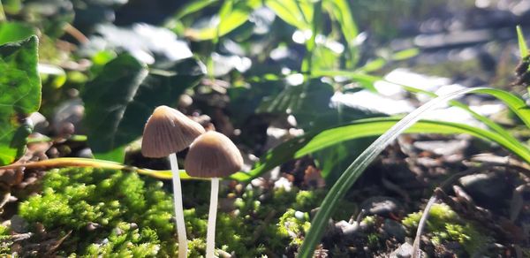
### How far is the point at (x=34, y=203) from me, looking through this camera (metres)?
0.155

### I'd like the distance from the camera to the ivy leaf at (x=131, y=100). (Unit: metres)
0.184

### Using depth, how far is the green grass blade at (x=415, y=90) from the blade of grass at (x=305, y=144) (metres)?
0.039

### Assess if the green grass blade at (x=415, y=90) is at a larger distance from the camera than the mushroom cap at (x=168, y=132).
yes

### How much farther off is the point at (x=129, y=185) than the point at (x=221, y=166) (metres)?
0.033

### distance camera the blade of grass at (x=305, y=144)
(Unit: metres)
0.176

